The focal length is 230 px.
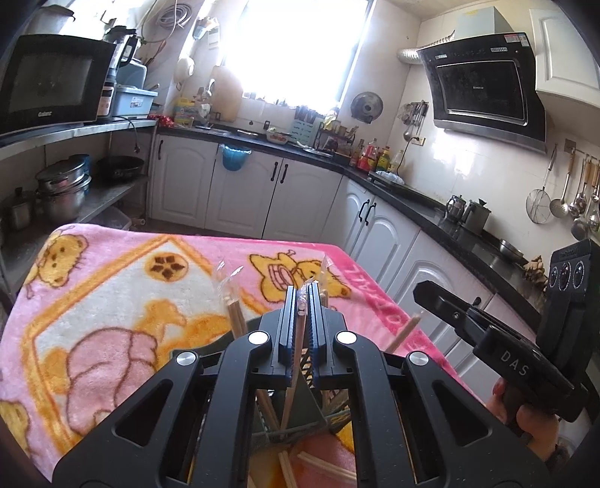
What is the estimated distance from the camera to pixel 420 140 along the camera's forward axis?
1517 millimetres

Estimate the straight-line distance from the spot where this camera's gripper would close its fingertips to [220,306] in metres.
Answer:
0.27

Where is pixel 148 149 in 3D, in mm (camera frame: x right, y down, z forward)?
(-924, -552, 1120)

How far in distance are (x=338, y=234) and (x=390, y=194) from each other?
52.0 centimetres

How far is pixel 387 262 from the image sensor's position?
931mm

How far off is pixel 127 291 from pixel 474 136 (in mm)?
1705

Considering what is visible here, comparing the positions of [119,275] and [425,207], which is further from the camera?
[425,207]

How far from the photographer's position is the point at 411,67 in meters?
1.59

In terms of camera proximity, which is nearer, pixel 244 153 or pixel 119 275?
pixel 119 275

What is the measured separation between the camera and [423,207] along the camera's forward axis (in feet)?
3.29

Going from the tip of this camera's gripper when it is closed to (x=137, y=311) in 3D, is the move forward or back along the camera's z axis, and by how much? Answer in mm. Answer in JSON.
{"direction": "forward", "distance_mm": 145}

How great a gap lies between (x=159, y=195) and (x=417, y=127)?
1989 millimetres

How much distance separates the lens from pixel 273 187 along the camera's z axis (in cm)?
143.3

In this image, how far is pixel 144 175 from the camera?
1.16 metres

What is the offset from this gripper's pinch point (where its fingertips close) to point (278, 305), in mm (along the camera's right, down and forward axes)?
(-37, 83, 273)

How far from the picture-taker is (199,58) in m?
1.32

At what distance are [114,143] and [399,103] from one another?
7.764 feet

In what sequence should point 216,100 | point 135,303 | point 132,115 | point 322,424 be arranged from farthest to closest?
point 216,100 → point 132,115 → point 135,303 → point 322,424

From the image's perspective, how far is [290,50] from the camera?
153.2 cm

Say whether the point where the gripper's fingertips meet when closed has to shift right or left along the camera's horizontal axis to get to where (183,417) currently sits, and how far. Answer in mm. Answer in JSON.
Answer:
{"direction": "left", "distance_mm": 32}

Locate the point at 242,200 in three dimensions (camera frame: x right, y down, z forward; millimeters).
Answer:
(-365, -249, 1441)

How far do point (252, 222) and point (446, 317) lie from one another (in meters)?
1.48

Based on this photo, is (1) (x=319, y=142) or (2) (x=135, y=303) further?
(1) (x=319, y=142)

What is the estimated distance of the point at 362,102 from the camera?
5.632 ft

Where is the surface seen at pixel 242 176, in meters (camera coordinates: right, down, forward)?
(-0.348, -0.388, 1.360)

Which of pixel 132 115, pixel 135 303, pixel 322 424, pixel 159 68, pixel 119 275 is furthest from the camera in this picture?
pixel 159 68

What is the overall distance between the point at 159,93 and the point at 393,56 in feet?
6.75
